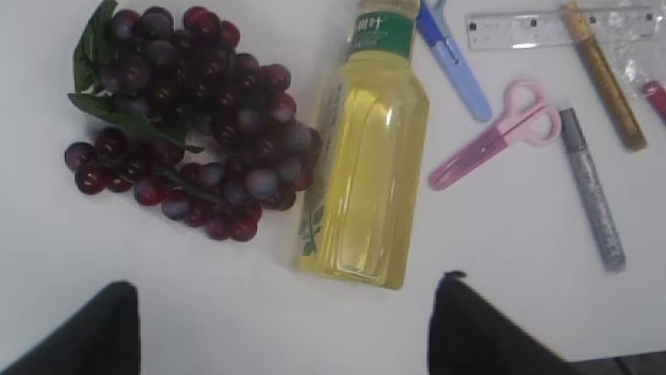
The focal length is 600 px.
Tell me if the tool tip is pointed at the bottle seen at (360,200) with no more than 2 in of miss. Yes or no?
no
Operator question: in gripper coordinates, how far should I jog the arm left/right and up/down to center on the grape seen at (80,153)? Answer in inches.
The in-plane displacement from the gripper axis to the grape seen at (80,153) amounts to 4.6 in left and 1.9 in down.
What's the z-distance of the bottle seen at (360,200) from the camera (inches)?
The bottle seen at (360,200) lies at roughly 14.0 in from the camera.
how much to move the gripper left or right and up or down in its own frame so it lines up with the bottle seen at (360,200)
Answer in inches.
The alignment correction needed for the bottle seen at (360,200) in gripper coordinates is 1.8 in right and 2.9 in down.
